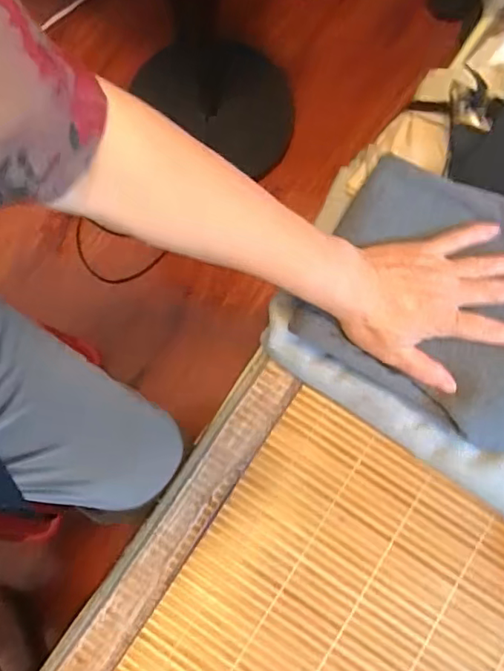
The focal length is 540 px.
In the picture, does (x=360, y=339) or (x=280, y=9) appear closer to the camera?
(x=360, y=339)

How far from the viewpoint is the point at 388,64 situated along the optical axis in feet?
4.115

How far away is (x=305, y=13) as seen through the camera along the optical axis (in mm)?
1276

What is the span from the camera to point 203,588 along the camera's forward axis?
47.5cm

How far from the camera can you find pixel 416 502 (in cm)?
49.9

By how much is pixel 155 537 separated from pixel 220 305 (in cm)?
56.7

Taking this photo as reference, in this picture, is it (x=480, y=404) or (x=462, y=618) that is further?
(x=462, y=618)

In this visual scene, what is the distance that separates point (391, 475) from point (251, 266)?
254mm

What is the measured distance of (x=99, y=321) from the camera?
1.010 m

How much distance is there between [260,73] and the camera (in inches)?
49.70

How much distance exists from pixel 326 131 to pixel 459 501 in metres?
1.073

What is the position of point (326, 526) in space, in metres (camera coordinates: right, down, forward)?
(0.070, 0.182, 0.489)

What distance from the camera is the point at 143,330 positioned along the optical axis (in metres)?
1.009

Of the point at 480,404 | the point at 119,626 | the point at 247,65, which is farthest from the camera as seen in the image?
the point at 247,65

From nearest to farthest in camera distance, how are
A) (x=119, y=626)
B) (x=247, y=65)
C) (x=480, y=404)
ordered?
(x=480, y=404)
(x=119, y=626)
(x=247, y=65)

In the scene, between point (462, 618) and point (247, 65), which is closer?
point (462, 618)

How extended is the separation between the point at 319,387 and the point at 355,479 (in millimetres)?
95

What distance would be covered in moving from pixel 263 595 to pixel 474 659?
0.653ft

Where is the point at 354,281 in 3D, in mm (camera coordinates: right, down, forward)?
(78, -39, 412)

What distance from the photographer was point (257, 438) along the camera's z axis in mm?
513

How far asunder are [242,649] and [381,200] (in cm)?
40.7

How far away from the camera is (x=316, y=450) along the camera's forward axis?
51.1 cm

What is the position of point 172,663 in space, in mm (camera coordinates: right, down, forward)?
(-70, 294, 457)
